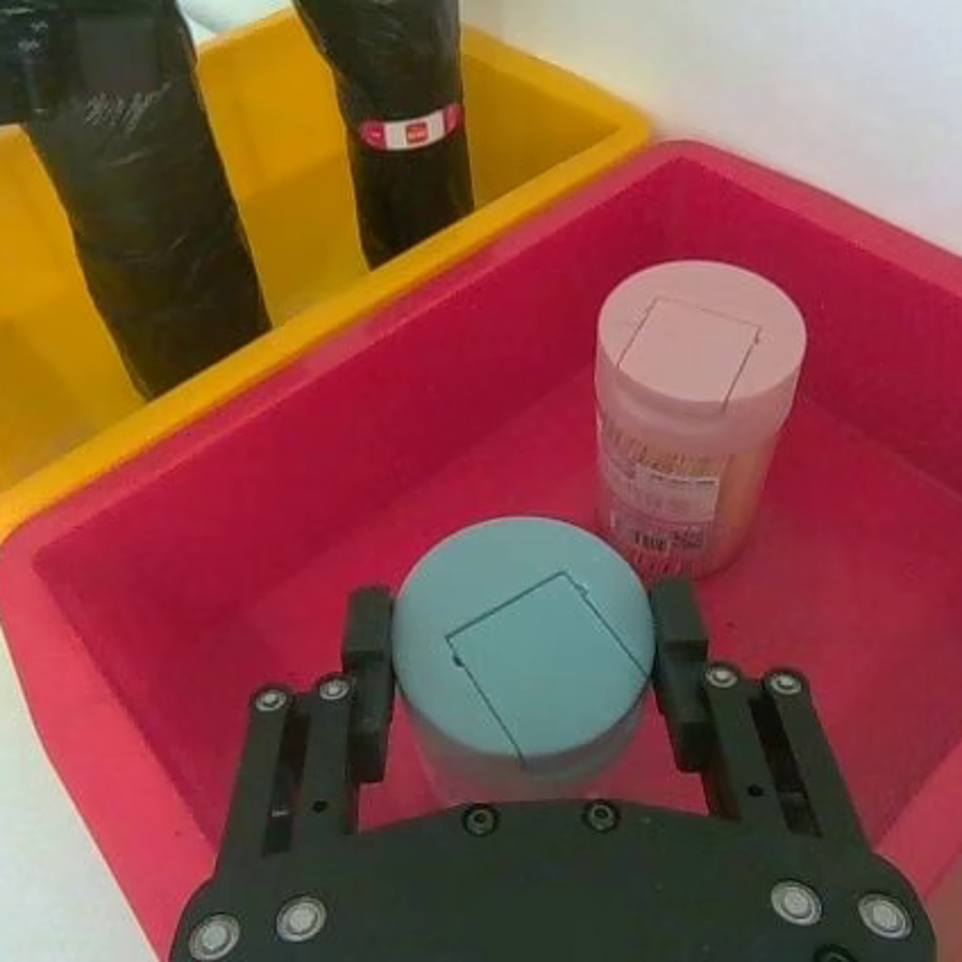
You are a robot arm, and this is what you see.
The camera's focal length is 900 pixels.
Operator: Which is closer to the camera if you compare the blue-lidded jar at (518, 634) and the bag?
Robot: The blue-lidded jar.
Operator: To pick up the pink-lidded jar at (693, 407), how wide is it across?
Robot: About 4.6 cm.
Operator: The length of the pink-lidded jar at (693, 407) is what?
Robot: About 8.8 cm.
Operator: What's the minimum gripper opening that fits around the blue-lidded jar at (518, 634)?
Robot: About 4.5 cm.
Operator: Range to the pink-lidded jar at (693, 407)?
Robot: About 20.1 cm.
